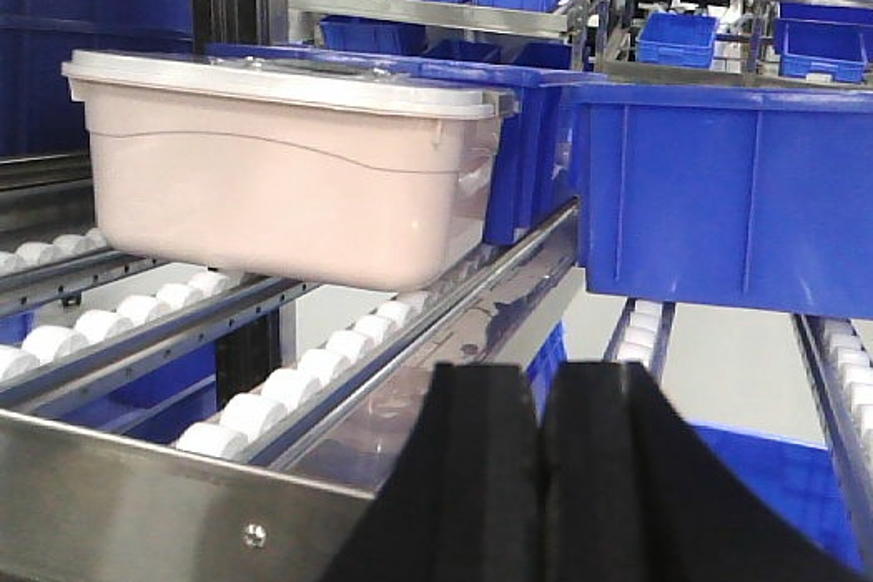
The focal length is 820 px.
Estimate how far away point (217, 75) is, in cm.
55.7
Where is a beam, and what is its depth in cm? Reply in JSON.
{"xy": [150, 522], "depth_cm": 31.1}
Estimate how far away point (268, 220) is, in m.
0.587
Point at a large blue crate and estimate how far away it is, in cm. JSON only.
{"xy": [817, 198], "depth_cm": 60.7}
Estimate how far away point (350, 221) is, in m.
0.574
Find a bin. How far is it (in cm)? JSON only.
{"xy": [283, 162], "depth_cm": 57.1}
